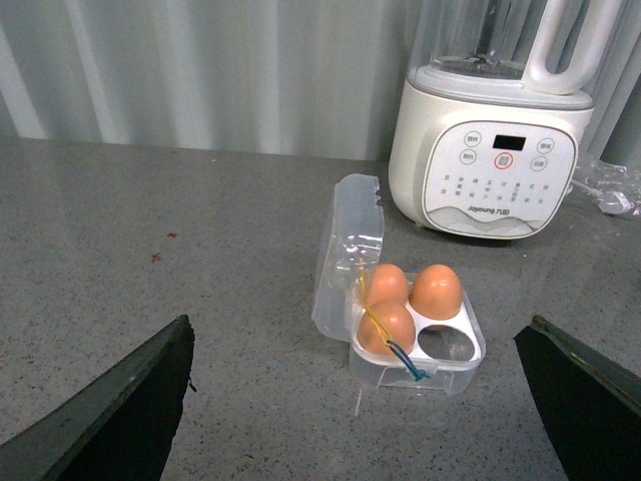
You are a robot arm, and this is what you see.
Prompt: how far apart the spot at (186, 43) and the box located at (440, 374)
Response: The distance is about 24.1 inches.

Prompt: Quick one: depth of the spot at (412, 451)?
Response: Approximately 10.2 inches.

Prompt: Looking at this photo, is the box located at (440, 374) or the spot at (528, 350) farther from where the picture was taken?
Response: Looks like the box located at (440, 374).

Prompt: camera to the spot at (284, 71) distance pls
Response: Somewhere near 25.3 inches.

